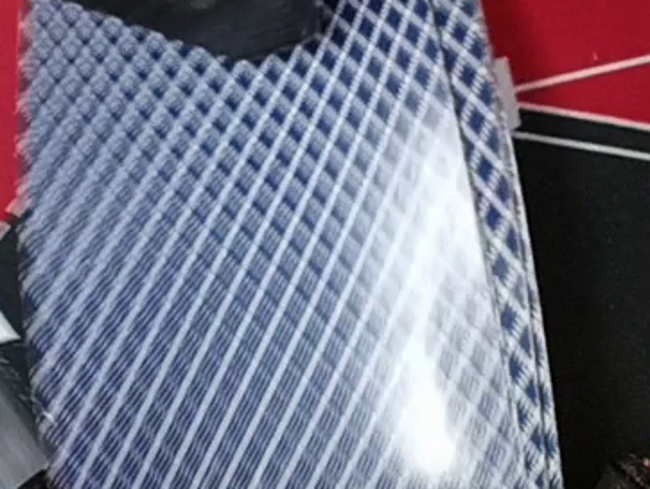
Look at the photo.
**Find the depth of the spot at pixel 193,92. Spell it out.**
Eight centimetres.

**What's the camera depth reading for the spot at pixel 54,166? Spell it out.**
Eight centimetres.

**How far away does the spot at pixel 370,236 sit from the point where this was shot? Spell it out.**
Eight centimetres.

**What distance is the spot at pixel 435,63 from the camera at? Spell it out.**
Eight centimetres.

**Check whether the distance from the camera to the spot at pixel 148,124 is below 3.8 centimetres. (Y/N)**
N.

